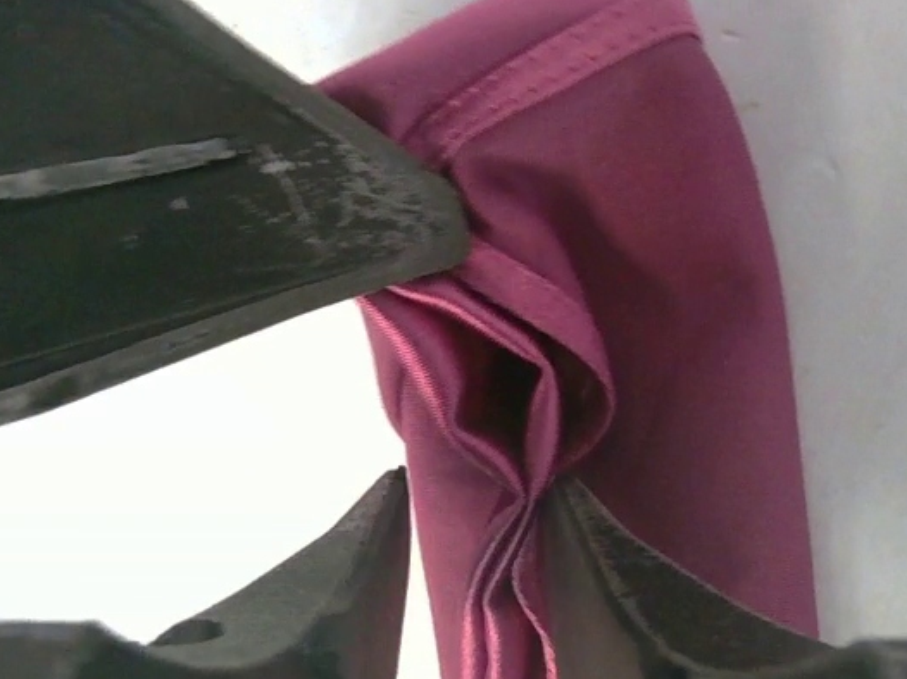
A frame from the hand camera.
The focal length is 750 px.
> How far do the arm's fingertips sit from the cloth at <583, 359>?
41 millimetres.
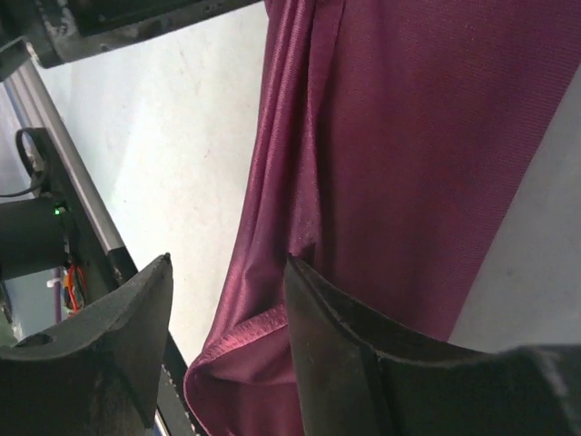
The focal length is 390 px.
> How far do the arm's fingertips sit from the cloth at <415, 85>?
86 millimetres.
